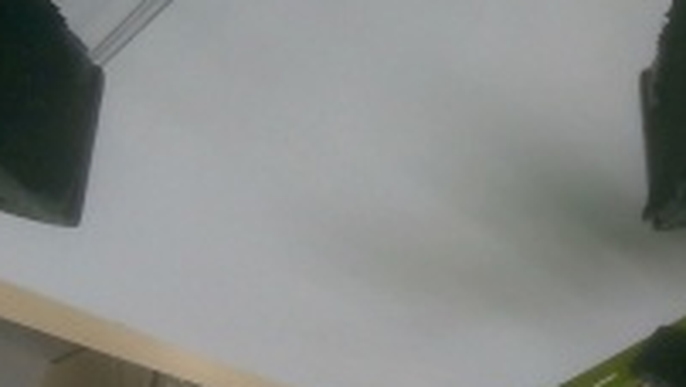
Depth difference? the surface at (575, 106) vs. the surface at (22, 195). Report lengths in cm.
18.7 cm
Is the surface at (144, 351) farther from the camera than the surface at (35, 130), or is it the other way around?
the surface at (144, 351)
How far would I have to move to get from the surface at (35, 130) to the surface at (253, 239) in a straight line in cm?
28.7 cm
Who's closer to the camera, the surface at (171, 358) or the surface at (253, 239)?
the surface at (253, 239)
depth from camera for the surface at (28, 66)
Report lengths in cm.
9.2 cm
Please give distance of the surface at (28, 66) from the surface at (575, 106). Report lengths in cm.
22.7 cm
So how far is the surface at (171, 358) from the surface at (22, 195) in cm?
48.7 cm
